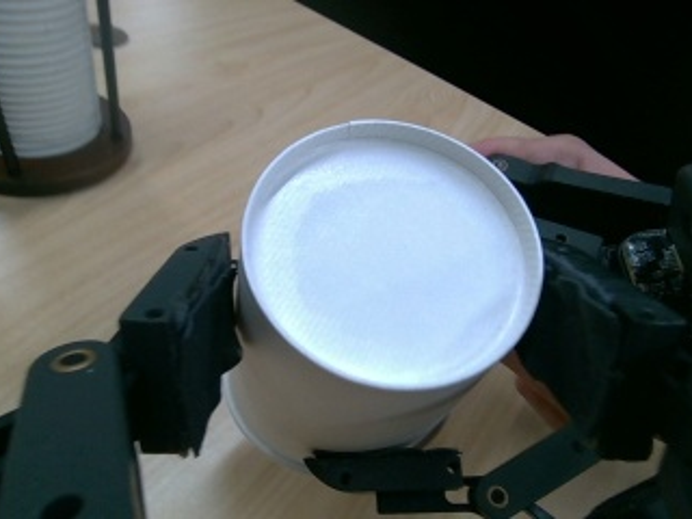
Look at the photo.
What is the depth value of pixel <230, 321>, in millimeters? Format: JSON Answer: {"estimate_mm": 94}
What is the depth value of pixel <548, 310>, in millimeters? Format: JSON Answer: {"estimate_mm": 89}
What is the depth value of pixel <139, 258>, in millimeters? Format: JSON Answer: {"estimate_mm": 249}
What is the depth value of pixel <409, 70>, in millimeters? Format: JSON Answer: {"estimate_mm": 499}
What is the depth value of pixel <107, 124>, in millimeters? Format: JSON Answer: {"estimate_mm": 298}
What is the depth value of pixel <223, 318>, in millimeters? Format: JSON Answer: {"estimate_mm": 91}
